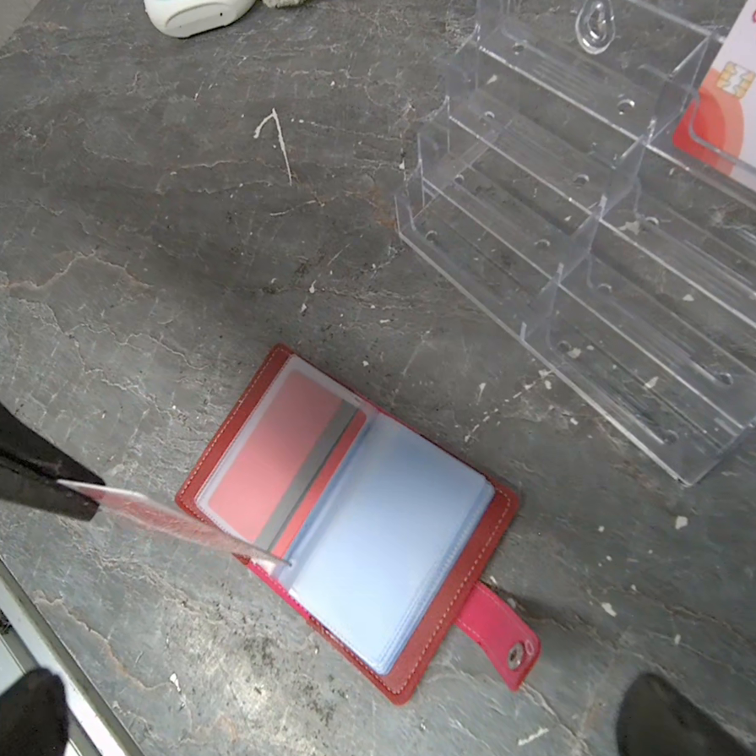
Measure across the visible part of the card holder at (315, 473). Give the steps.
Real size ≈ 19.4 cm
Edges: (214, 438), (539, 653)
Apparent size = √((539 − 214)² + (653 − 438)²) = 390 px
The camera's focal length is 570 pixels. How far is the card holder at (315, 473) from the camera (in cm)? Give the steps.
Depth = focal length × real size / apparent size = 570 × 19.4 / 390 = 28.4 cm
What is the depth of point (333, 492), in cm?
29.1
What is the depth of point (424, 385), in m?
0.31
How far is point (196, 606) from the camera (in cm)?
30.3
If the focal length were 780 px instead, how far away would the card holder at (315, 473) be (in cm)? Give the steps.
Depth = focal length × real size / apparent size = 780 × 19.4 / 390 = 38.8 cm
